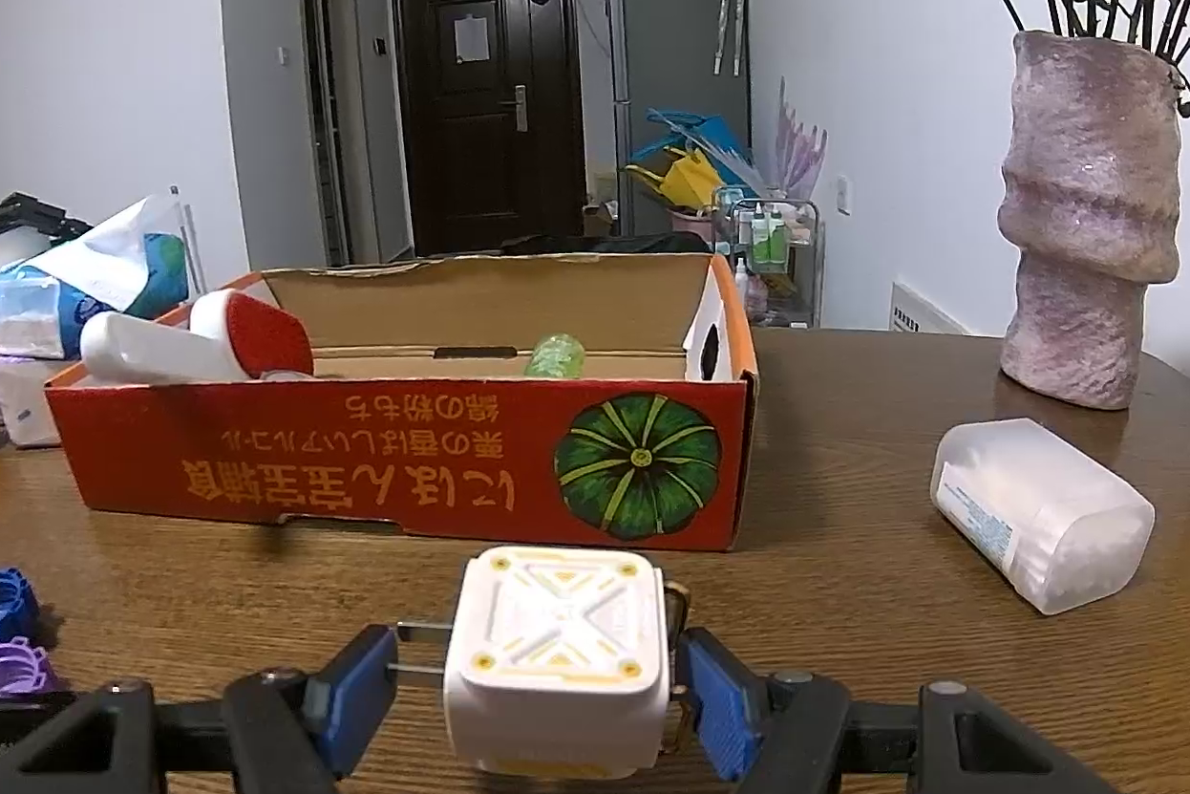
I'm curious, is the white charger located at (561, 658) narrower than 2.4cm? (Y/N)
Answer:
N.
Against the white charger located at (561, 658), is the red box located at (403, 466) nearer to or farther from the camera? Reply closer or farther.
Answer:
Farther.
